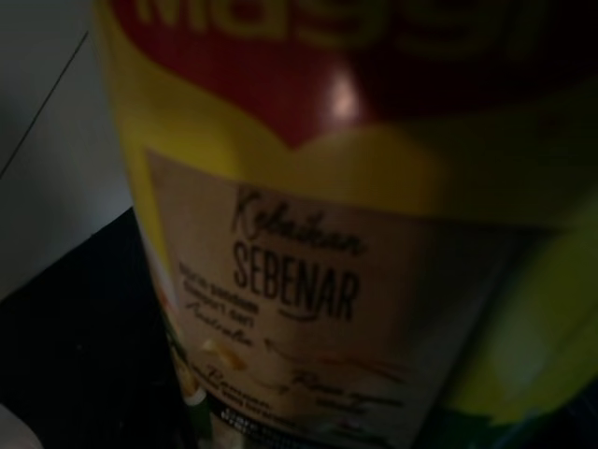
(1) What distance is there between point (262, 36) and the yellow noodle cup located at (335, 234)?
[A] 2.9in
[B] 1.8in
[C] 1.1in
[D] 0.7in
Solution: C
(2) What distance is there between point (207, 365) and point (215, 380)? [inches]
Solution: 0.1in.
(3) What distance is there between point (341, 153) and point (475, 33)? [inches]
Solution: 0.8in.
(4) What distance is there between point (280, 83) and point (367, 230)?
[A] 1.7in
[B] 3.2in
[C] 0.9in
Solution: C
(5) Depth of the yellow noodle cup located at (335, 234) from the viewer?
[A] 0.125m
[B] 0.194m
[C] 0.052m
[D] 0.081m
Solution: C
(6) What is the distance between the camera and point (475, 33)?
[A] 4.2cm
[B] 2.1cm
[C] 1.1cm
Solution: A
